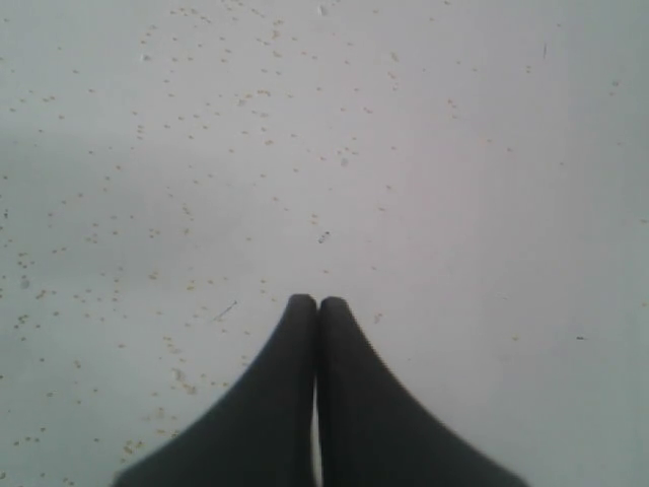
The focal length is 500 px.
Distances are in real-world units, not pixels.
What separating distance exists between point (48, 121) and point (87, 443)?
173mm

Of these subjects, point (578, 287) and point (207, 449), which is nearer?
point (207, 449)

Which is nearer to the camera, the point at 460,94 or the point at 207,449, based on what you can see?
the point at 207,449

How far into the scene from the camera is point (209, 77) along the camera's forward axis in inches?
11.21

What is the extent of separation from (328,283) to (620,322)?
6.04 inches

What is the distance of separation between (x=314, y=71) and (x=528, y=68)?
12.1 cm

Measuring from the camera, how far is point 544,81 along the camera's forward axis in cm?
28.3

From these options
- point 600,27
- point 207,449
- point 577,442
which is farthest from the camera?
point 600,27

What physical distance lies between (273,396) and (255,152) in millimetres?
211

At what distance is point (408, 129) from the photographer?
0.279 meters

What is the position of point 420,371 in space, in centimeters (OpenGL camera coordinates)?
(5.0, -7.6, -26.0)

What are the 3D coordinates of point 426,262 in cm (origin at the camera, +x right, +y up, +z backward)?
(5.5, -2.0, -26.8)

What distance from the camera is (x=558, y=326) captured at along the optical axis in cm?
26.3

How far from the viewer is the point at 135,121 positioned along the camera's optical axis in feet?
0.921

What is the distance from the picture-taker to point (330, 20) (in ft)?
0.950

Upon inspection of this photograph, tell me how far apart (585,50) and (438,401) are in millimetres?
211

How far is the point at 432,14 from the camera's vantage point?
289 mm

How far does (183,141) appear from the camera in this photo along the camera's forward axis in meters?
0.279

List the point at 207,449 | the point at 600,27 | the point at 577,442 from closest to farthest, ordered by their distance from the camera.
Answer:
1. the point at 207,449
2. the point at 577,442
3. the point at 600,27

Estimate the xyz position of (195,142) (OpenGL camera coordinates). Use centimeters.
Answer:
(-7.1, 4.5, -27.9)

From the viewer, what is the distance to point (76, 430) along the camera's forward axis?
0.255 meters

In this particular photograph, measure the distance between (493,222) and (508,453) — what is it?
11.7cm
